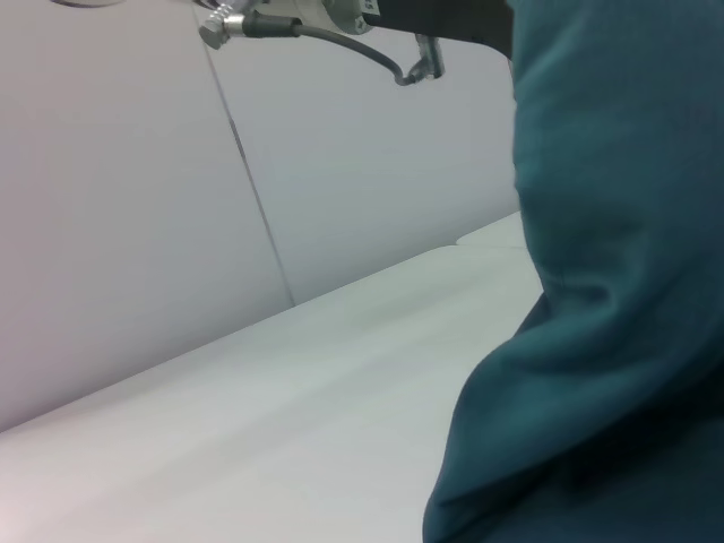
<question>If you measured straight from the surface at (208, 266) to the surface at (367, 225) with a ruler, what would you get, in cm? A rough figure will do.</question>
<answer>21 centimeters</answer>
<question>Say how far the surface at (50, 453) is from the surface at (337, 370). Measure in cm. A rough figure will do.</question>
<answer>25 centimeters</answer>
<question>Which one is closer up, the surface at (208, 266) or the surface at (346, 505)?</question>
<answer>the surface at (346, 505)</answer>
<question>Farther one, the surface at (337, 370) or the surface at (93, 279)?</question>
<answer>the surface at (93, 279)</answer>
